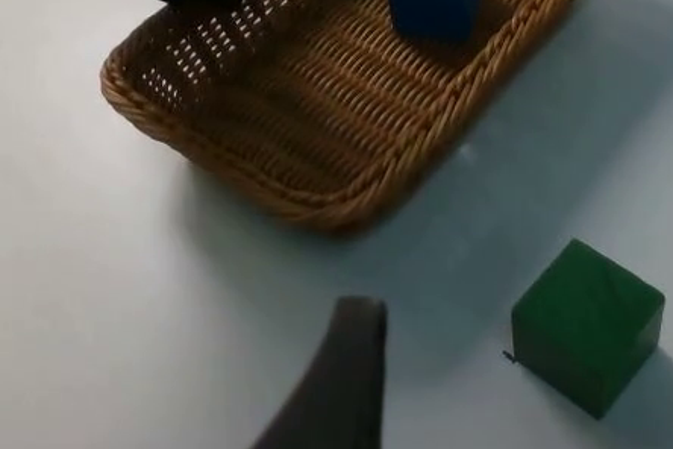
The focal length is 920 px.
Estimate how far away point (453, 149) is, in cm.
53.9
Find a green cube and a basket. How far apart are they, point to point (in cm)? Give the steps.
Green cube: pixel (585, 323), depth: about 40.4 cm
Basket: pixel (293, 93), depth: about 57.4 cm
Offset across the image: about 17.7 cm
Depth offset = 57.4 - 40.4 = 17.0 cm
Straight-line distance = sqrt(offset across the image^2 + depth offset^2) = sqrt(17.7^2 + 17.0^2) = 24.5 cm
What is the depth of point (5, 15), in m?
0.669
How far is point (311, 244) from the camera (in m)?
0.508
